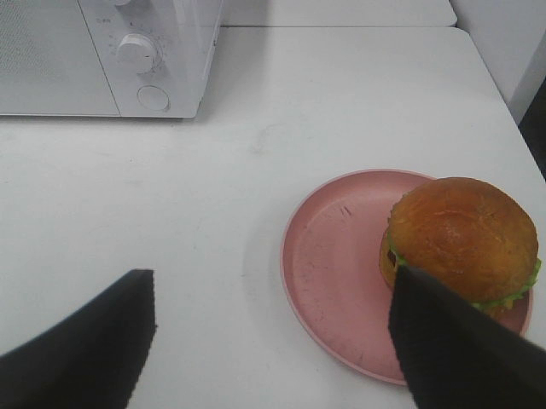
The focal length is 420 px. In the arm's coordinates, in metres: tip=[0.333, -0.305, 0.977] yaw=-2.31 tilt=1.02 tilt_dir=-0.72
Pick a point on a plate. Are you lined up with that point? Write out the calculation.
Plate: at (333, 282)
Going straight down, the gripper lands: below the picture
Offset right in the picture ≈ 0.055 m
Offset up in the picture ≈ 0.118 m
Picture right, in the arm's axes = (cos(yaw), sin(yaw)) = (cos(-2.31), sin(-2.31)) = (-0.674, -0.739)
Picture up, in the arm's axes = (-sin(yaw), cos(yaw)) = (0.739, -0.674)
Move = offset right × picture right + offset up × picture up = 0.055 × (-0.674, -0.739) + 0.118 × (0.739, -0.674) = (0.050, -0.120) m
New position = tip + move = (0.333, -0.305) + (0.050, -0.120) = (0.383, -0.425) m
Length of the move = √(0.050² + (-0.120)²) = 0.130 m
Lined up (within 0.02 m)? 0.130 ≥ 0.02, so no
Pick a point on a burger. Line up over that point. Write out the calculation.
Burger: at (465, 239)
Going straight down, the gripper lands: below the picture
Offset right in the picture ≈ 0.128 m
Offset up in the picture ≈ 0.097 m
Picture right, in the arm's axes = (cos(yaw), sin(yaw)) = (cos(-2.31), sin(-2.31)) = (-0.674, -0.739)
Picture up, in the arm's axes = (-sin(yaw), cos(yaw)) = (0.739, -0.674)
Move = offset right × picture right + offset up × picture up = 0.128 × (-0.674, -0.739) + 0.097 × (0.739, -0.674) = (-0.015, -0.160) m
New position = tip + move = (0.333, -0.305) + (-0.015, -0.160) = (0.318, -0.465) m
Length of the move = √((-0.015)² + (-0.160)²) = 0.161 m
Lined up before the move (within 0.02 m)? 0.161 ≥ 0.02, so no
